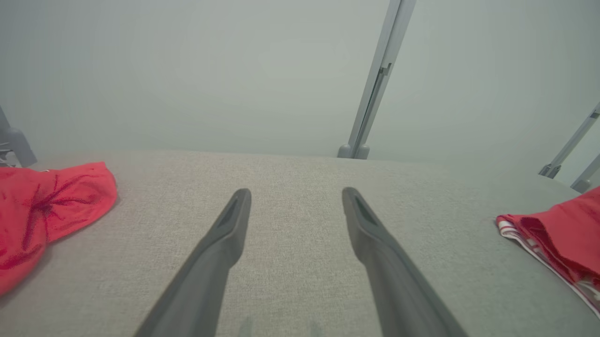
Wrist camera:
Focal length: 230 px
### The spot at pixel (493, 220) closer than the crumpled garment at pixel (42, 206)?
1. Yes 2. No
2

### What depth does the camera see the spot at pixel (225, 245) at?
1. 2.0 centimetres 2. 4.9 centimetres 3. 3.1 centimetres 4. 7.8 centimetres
4

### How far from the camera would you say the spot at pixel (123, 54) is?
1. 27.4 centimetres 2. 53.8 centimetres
2

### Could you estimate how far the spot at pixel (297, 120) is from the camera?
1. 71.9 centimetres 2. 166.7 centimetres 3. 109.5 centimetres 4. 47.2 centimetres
1

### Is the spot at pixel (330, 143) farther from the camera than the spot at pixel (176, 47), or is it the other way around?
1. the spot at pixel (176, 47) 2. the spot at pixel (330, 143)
2

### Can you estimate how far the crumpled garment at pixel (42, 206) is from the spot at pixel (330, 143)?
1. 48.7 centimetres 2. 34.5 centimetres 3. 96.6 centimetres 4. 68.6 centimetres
4

